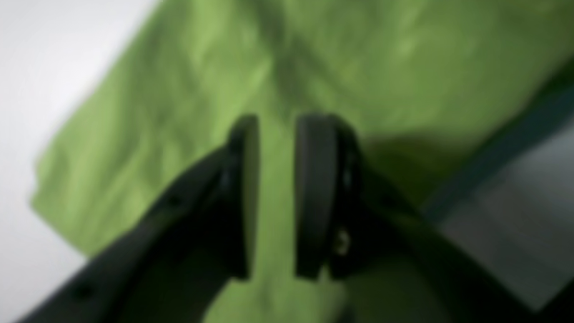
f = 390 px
[INFO] lens-to-pixel (x=247, y=103) distance: 6.2 inches
[INFO] greater camera distance (pixel (x=64, y=68), pixel (x=386, y=86)): pixel (x=64, y=68)
[INFO] sensor-to-pixel (x=49, y=178) distance: 7.0 inches
[INFO] real distance pixel (x=247, y=103) to pixel (x=386, y=86): 2.1 inches
[INFO] est. distance pixel (x=64, y=68) to pixel (x=374, y=195): 6.2 inches
[INFO] pixel (x=254, y=1) camera distance: 6.0 inches
